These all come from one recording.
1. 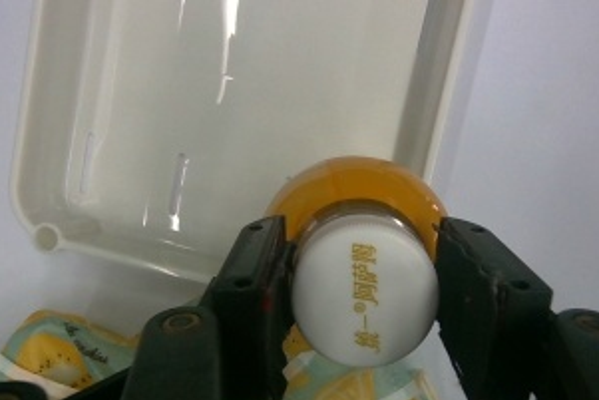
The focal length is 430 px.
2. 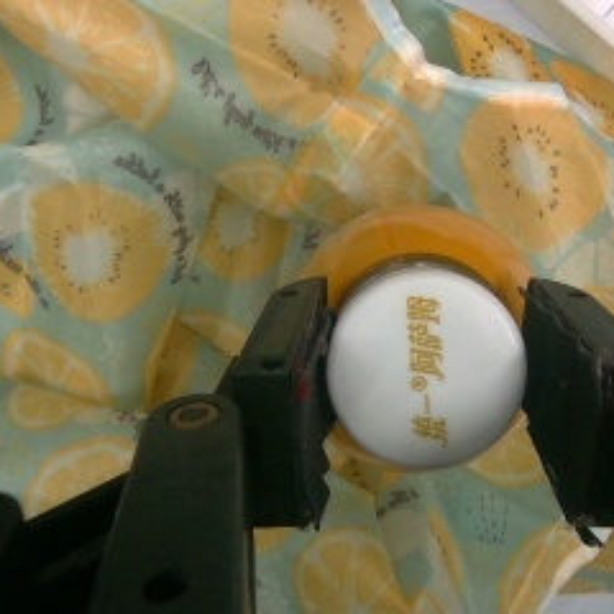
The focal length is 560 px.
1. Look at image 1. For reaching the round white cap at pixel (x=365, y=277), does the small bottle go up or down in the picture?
Down
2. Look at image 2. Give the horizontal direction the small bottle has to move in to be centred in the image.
Left
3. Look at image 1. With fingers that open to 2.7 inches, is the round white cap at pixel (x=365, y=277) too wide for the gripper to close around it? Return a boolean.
False
